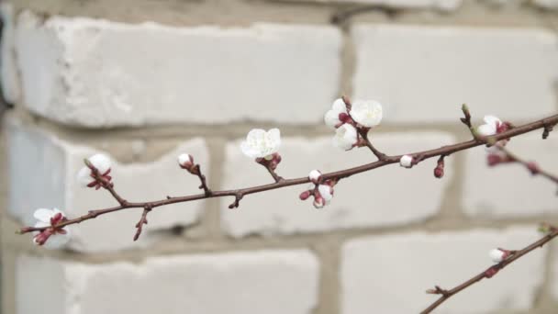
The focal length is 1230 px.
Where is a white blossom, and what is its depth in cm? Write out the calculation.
Position in the image: (50, 235)
Endpoints: (43, 208), (58, 248)
Size in pixels = √((58 − 43)² + (248 − 208)²) = 43 px
Physical size ≈ 2.7 cm
Distance = focal length × physical size / size in pixels = 1230 × 2.7 / 43 = 77.2 cm
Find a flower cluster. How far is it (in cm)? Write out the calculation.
Position in the image: (352, 120)
Endpoints: (333, 137), (379, 103)
Size in pixels = √((379 − 333)² + (137 − 103)²) = 57 px
Physical size ≈ 3.5 cm
Distance = focal length × physical size / size in pixels = 1230 × 3.5 / 57 = 75.5 cm
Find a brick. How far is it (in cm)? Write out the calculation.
Position in the image: (175, 71)
Endpoints: (21, 68), (338, 73)
Size in pixels = √((338 − 21)² + (73 − 68)²) = 317 px
Physical size ≈ 25.7 cm
Distance = focal length × physical size / size in pixels = 1230 × 25.7 / 317 = 99.7 cm
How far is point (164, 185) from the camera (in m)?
1.005
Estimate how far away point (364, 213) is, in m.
1.093
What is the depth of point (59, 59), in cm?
96.1
